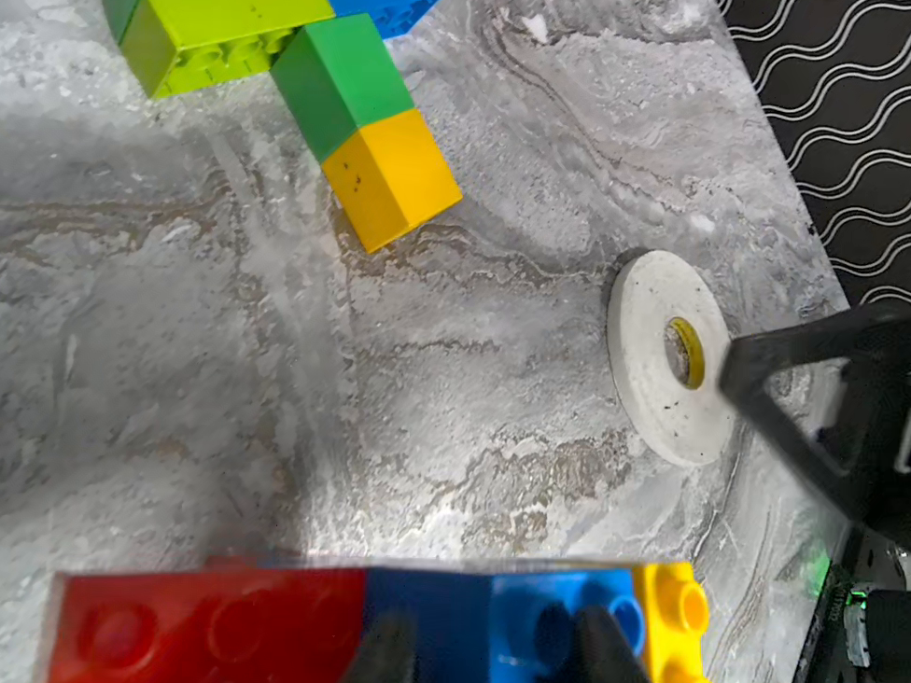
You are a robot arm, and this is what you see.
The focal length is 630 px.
Query: Would the camera flash's light be weaker by the time it reached the white disc located at (667, 356) than at the flat multicoloured lego assembly located at (285, 28)?
Result: yes
Query: Which way would a fan aimed from the flat multicoloured lego assembly located at (285, 28) at the yellow brick located at (676, 648) push the air, right or left as seen by the camera?
Result: right
Query: With only the camera's flash as light, would the flat multicoloured lego assembly located at (285, 28) receive more flash light than the white disc located at (667, 356)?
Result: yes
Query: If you convert top-origin pixel y to y-up coordinates using y' = height - y, which has the larger y', the flat multicoloured lego assembly located at (285, 28) or the white disc located at (667, 356)?
Result: the flat multicoloured lego assembly
Query: From the viewpoint of someone looking back toward the camera, is the yellow brick located at (676, 648) on their left or right?
Result: left
Query: The arm nudges the flat multicoloured lego assembly located at (285, 28) directly toward the white disc located at (667, 356). In which image direction does the flat multicoloured lego assembly located at (285, 28) move, right or left?
Result: right
